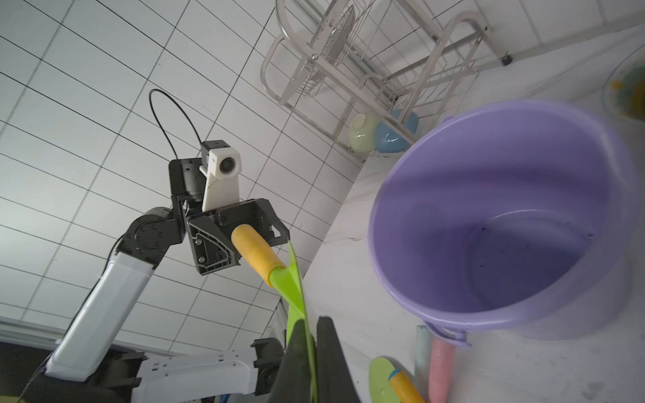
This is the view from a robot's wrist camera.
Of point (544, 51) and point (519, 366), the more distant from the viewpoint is point (544, 51).
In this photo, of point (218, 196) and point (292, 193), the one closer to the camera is point (218, 196).
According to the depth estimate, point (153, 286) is twenty-four inches from the camera.
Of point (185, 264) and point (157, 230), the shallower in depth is point (157, 230).
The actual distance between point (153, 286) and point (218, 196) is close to twenty-one inches.
